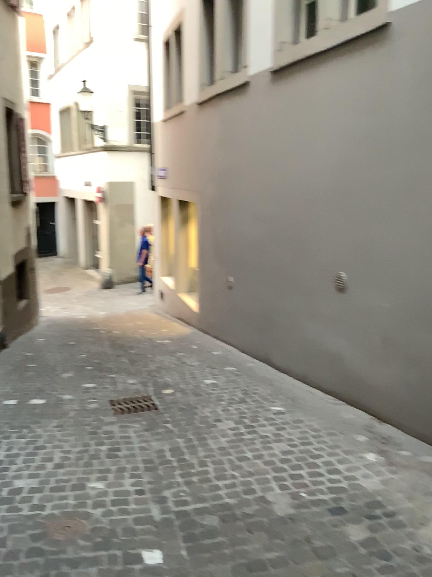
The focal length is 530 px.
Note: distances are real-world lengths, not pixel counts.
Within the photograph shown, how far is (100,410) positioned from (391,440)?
2218 mm

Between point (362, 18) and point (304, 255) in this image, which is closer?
point (362, 18)

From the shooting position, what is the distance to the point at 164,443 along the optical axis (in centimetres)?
359

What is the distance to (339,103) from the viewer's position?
412 centimetres

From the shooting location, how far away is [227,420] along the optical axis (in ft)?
13.1

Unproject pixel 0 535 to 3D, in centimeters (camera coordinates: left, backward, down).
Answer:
(99, -245, 113)

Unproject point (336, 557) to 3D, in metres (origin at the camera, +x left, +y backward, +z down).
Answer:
(-0.51, -2.28, 1.14)

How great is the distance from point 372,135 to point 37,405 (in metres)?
3.33

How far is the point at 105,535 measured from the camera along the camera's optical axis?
2.47 metres

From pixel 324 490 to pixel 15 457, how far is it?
1891mm

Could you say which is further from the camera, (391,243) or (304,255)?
(304,255)

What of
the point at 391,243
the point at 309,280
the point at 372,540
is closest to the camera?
the point at 372,540

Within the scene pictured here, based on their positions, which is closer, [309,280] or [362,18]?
[362,18]

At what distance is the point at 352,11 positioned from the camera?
3927mm

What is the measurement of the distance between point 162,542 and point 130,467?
83cm

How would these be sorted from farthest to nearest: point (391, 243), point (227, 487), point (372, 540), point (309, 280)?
point (309, 280), point (391, 243), point (227, 487), point (372, 540)

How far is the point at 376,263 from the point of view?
383 centimetres

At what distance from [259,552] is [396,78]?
2.94 meters

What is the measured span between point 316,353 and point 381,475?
177 centimetres

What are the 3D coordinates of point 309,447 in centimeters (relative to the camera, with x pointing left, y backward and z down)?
(-60, -343, 102)

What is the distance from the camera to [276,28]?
4955 millimetres

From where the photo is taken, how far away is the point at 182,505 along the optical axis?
9.05 ft

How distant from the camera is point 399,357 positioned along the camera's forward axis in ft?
12.0
